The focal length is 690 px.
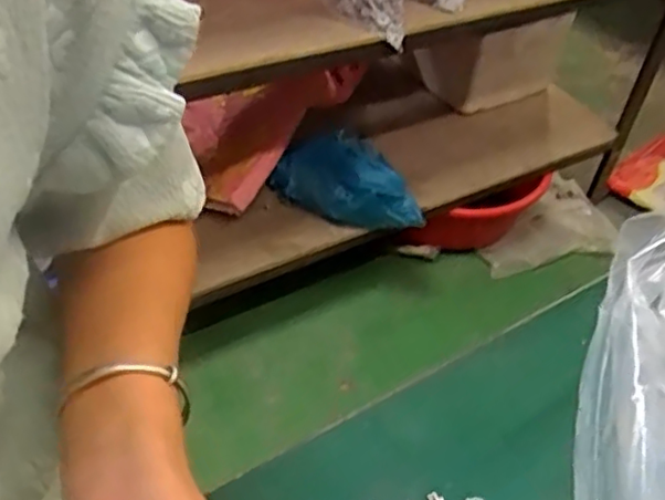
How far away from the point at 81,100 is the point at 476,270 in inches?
50.65

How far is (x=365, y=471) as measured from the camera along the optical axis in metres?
0.354

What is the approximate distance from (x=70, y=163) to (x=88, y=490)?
0.129m

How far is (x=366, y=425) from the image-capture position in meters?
0.376

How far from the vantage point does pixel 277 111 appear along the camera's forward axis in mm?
1315

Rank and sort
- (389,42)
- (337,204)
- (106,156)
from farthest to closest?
(337,204) → (389,42) → (106,156)

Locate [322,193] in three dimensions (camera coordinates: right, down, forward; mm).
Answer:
(-19, -101, 1222)

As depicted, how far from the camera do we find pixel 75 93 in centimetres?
26.4

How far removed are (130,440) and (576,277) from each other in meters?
1.299

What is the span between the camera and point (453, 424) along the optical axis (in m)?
0.380

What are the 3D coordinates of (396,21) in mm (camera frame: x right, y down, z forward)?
(90, -323, 976)

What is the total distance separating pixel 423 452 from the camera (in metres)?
0.367

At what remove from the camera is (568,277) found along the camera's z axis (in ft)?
4.703

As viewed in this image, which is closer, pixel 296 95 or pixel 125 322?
pixel 125 322

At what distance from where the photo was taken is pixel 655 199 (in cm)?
159.4

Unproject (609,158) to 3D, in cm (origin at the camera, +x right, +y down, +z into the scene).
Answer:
(65.6, -21.6, 163.5)

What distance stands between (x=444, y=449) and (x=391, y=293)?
1081 mm

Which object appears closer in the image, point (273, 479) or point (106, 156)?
point (106, 156)

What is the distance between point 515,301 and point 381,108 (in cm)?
49.2

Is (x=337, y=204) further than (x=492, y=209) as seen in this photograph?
No

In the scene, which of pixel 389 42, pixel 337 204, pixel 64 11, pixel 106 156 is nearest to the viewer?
pixel 64 11

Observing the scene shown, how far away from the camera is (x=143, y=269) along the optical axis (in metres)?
0.349

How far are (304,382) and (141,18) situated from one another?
1.046 metres
